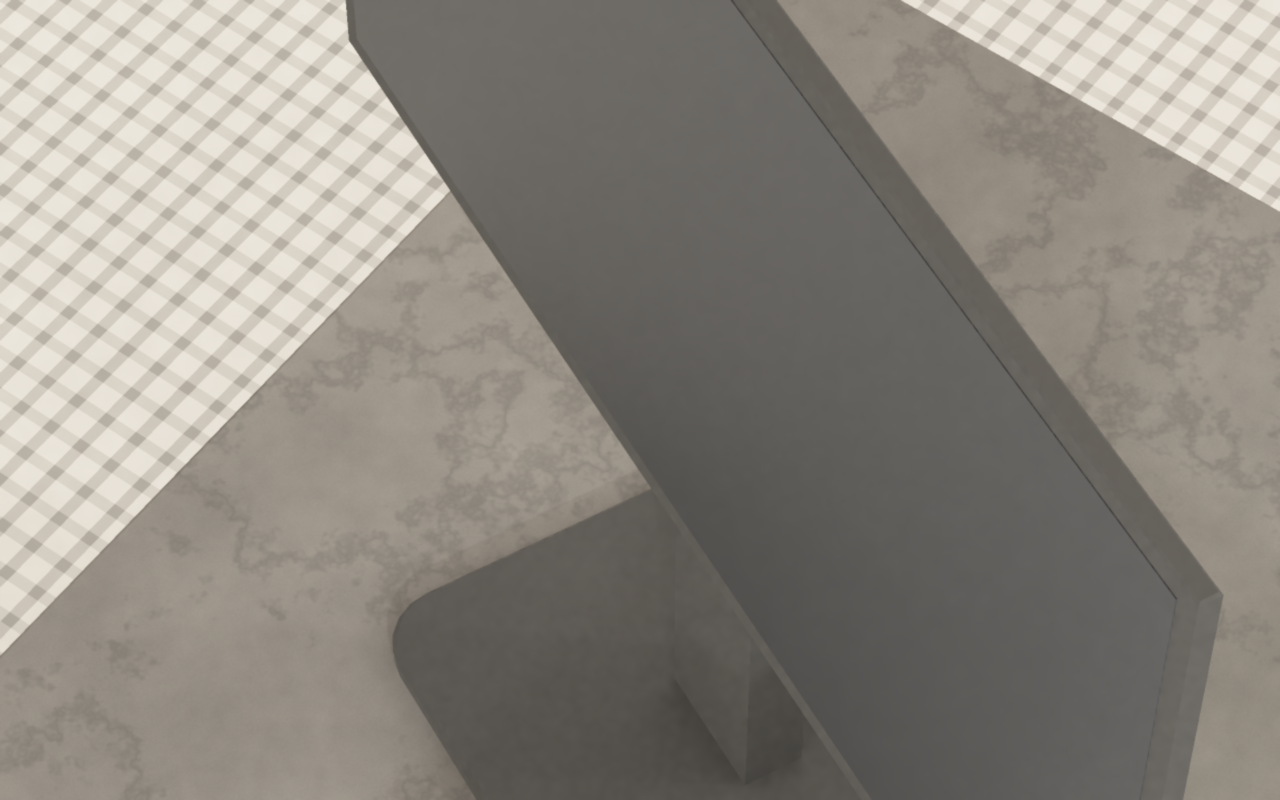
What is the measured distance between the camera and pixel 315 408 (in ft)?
5.99

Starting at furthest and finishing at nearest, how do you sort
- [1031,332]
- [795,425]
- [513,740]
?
[1031,332]
[513,740]
[795,425]

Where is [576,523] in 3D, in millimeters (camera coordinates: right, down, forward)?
(-25, 49, 1782)

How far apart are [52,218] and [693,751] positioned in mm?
1047

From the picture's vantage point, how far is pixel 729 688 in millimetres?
1676

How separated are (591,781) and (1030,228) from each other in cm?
32.7

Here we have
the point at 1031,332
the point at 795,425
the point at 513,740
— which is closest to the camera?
the point at 795,425

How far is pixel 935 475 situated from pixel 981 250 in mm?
533

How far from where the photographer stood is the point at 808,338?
1.40 meters

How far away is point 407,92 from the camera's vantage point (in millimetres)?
1698

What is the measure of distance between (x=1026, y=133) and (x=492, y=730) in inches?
14.67

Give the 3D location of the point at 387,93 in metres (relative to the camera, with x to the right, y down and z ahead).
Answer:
(-0.097, -0.118, 1.727)

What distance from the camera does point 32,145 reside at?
8.859 feet

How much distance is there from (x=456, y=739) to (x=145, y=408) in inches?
35.50

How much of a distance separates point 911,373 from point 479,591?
1.523 feet

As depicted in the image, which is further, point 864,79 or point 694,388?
point 864,79

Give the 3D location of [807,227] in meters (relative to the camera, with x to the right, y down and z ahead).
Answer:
(0.051, -0.052, 1.357)

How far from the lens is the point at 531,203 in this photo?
5.285ft

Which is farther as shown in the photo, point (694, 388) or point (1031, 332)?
point (1031, 332)

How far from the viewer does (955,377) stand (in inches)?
51.04

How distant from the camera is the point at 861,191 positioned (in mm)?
1303

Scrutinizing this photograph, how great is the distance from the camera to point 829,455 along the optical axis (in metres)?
1.43
